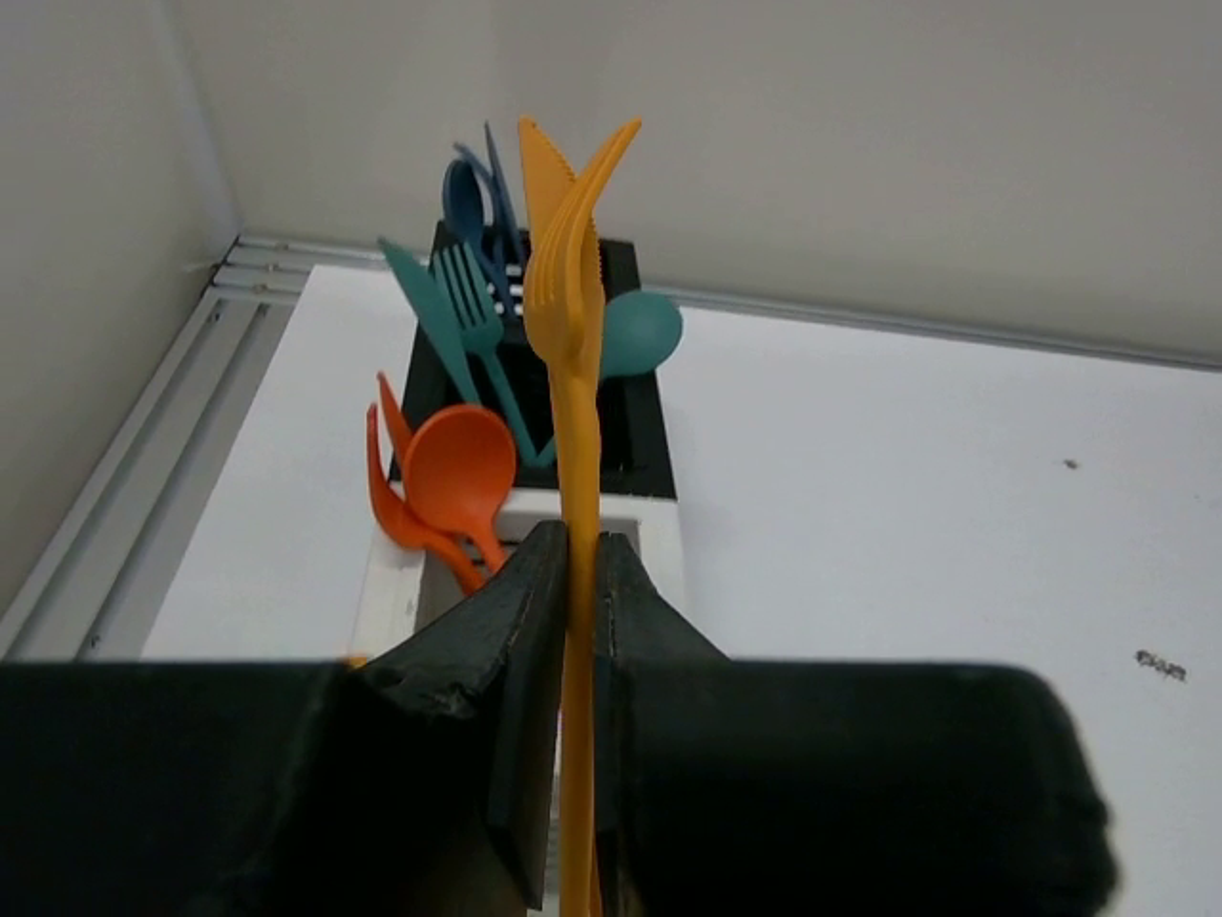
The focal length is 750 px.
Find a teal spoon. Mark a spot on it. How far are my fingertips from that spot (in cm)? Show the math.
Where the fingertips would meet: at (580, 549), depth ≈ 14.9 cm
Teal spoon: at (642, 323), depth ≈ 32.4 cm
Ahead = object depth − fingertip depth = 32.4 − 14.9 = 17.5 cm
Right of the fingertips ≈ 2.0 cm
Down from the fingertips ≈ -7.8 cm
Distance = √(ahead² + right² + down²) = √(17.5² + 2.0² + (-7.8)²) = 19.3 cm
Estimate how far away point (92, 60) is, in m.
0.434
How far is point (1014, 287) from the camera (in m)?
0.667
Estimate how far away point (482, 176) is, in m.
0.377
